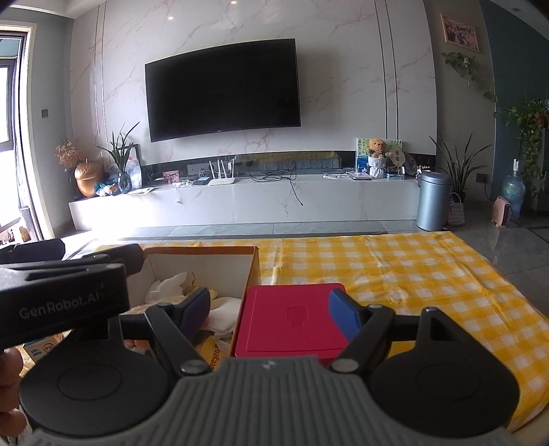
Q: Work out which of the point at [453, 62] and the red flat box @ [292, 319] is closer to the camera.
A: the red flat box @ [292, 319]
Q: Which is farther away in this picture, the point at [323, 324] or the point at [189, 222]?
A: the point at [189, 222]
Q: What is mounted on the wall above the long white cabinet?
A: It's a large flat-screen TV.
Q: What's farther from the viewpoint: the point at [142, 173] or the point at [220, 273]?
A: the point at [142, 173]
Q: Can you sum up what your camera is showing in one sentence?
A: I see a bright living room with a TV on the wall, a long low cabinet, and a yellow patterned mat with an open box and a red item on it, with my black gripper in the foreground.
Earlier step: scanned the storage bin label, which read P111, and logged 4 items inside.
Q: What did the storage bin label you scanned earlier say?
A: The storage bin label read P111.
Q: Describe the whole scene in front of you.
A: I'm looking across a living room where a large dark TV hangs on a marbled wall above a long white cabinet holding plants, a router and a stuffed toy. In front of it, a yellow patterned mat has an open box with crumpled pale items inside and a dark red item next to it. Black parts of my gripper fill the lower edge and left side of the view.
